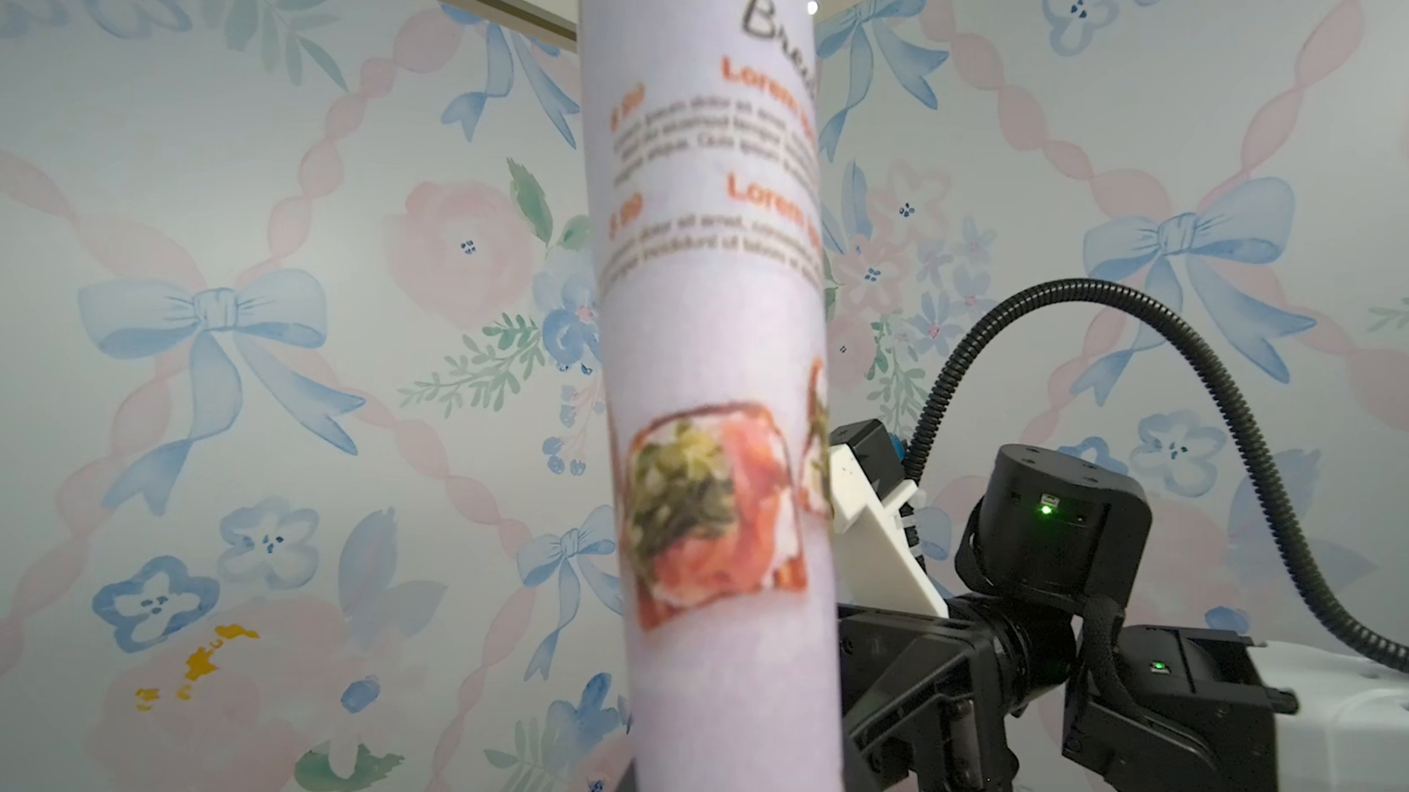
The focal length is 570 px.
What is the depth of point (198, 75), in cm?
42.3
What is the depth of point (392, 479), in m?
0.537
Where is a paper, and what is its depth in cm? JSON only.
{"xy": [694, 19], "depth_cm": 6.3}
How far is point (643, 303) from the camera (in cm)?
6.2
